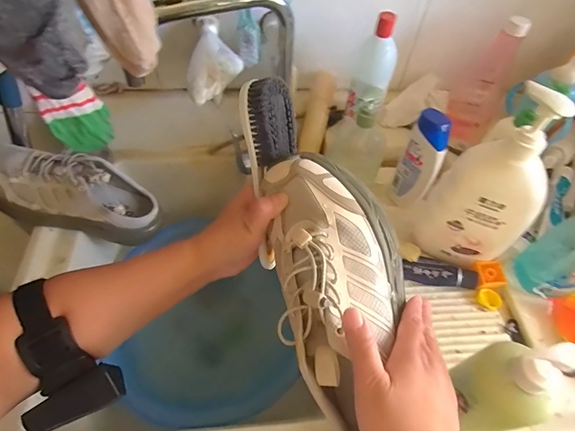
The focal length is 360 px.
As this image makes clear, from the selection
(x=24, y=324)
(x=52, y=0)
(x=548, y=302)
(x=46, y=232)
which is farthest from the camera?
(x=46, y=232)

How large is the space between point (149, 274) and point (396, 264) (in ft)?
0.72

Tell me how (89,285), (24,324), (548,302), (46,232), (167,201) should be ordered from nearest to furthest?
(24,324), (89,285), (548,302), (46,232), (167,201)

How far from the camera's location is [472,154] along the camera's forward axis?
437 millimetres

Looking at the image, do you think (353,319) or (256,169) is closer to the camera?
(353,319)

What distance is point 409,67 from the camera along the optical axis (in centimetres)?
64.6

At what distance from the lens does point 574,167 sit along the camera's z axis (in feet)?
1.94

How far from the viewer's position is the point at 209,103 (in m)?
0.65

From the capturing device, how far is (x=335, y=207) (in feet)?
1.00

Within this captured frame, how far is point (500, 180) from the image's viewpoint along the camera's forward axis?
0.40m

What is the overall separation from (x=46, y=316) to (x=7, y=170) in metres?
0.34

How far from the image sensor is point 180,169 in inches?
26.28

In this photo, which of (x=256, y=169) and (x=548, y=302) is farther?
(x=548, y=302)

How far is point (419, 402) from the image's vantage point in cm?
22.1

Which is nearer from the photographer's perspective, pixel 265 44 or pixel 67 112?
pixel 67 112

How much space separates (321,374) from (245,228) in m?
0.14

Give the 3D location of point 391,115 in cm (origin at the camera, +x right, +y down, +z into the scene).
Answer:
(19.3, -18.7, 66.4)

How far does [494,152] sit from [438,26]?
12.20 inches

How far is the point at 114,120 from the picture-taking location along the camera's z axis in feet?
2.11

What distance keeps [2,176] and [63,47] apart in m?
0.40

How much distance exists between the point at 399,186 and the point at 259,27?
330 mm

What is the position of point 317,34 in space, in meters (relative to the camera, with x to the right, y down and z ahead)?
(0.049, -0.293, 0.579)

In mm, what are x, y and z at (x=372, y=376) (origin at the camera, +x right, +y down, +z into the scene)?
(55, 104, 229)
